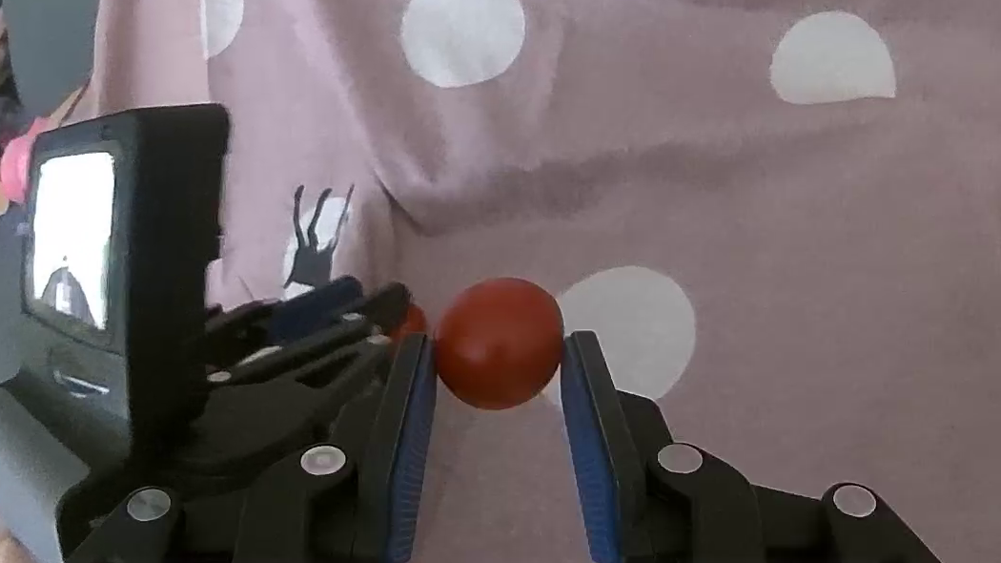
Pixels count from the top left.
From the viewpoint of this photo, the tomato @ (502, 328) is 4.5 inches away.
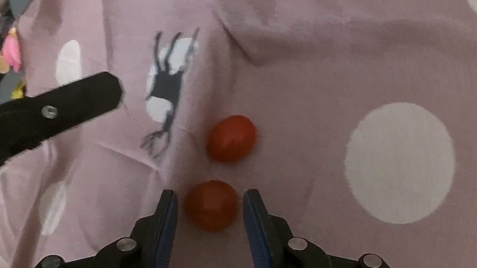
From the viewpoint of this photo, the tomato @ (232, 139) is 5.6 inches away.
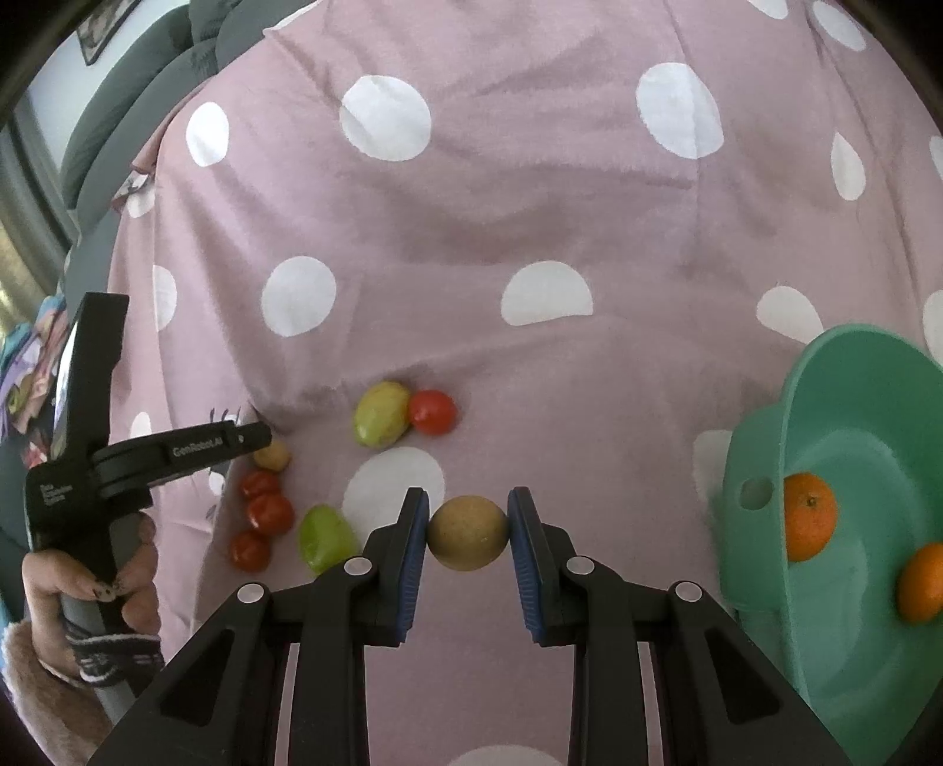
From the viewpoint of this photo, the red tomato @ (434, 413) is 8.4 inches away.
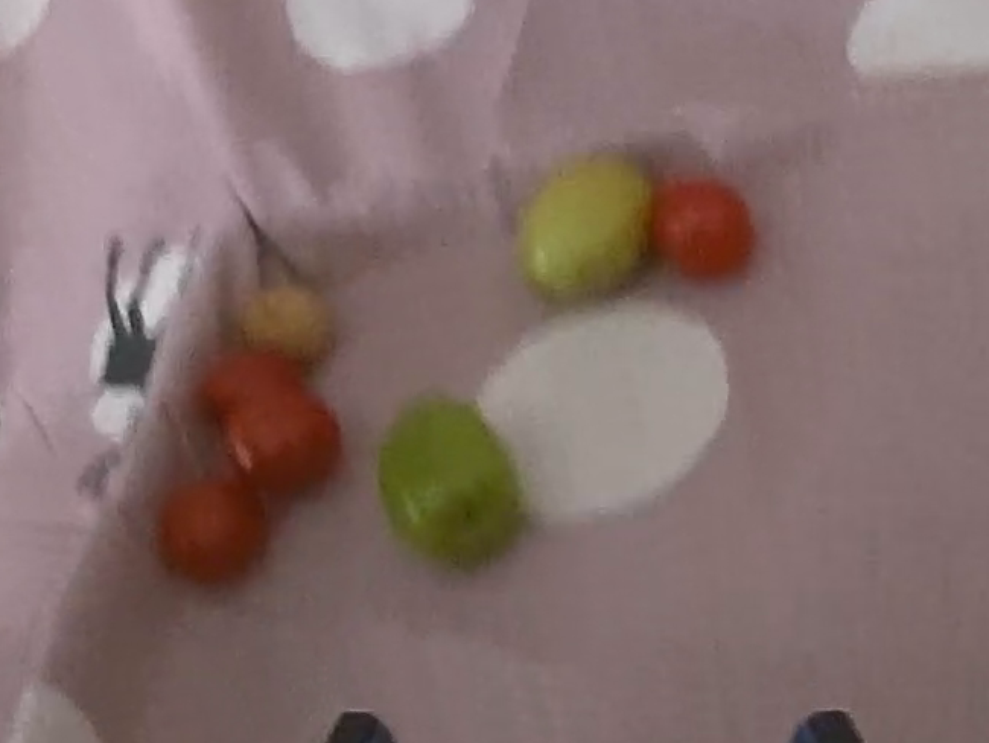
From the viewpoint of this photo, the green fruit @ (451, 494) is 8.1 inches away.
